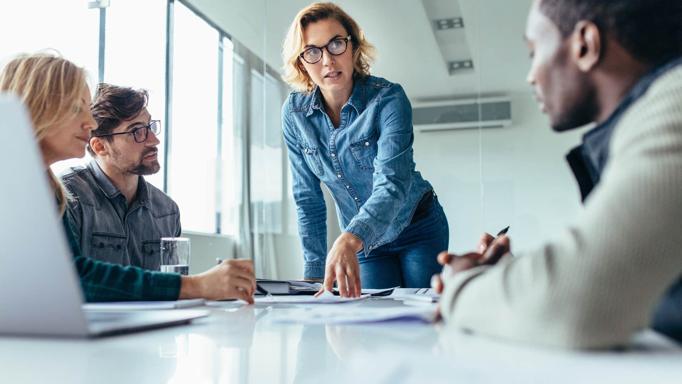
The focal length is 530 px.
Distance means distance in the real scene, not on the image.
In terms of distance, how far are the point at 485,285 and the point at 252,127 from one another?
461 cm

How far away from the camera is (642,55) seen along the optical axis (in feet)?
1.99

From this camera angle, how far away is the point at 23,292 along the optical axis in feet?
1.63

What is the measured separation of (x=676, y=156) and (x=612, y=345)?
0.50ft

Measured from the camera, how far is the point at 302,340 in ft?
1.79

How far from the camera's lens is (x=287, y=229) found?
5266 mm

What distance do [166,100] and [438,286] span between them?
368 cm

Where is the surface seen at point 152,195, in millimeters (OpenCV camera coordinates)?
(-725, 12, 2045)

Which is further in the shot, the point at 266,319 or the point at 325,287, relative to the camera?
the point at 325,287

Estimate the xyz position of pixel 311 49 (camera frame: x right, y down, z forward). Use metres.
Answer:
(-0.10, -0.46, 1.73)

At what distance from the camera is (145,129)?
215 centimetres

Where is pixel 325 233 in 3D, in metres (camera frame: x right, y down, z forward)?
(-0.05, 0.14, 1.78)

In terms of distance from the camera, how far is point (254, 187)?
4895 mm

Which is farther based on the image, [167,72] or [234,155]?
[234,155]

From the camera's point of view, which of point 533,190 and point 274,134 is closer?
point 533,190

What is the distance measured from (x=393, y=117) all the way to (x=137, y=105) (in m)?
1.11

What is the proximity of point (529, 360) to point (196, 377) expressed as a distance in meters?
0.24

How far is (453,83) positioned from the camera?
4.17m

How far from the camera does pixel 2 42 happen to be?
2.66 meters

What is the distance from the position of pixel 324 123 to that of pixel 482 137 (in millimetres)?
2562

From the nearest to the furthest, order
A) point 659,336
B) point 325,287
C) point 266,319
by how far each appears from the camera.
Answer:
point 659,336
point 266,319
point 325,287

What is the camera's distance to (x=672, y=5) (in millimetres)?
626

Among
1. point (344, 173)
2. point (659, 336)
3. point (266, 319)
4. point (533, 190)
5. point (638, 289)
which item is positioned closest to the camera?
point (638, 289)
